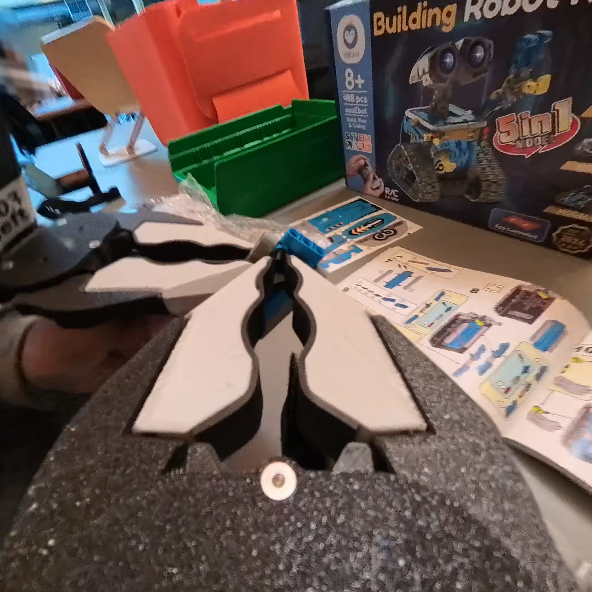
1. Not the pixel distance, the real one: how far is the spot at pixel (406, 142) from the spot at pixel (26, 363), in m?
0.423
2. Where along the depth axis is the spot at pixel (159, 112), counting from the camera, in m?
0.669
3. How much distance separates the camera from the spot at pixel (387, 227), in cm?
39.2
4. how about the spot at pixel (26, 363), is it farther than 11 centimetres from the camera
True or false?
True
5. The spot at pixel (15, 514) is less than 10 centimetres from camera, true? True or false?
False
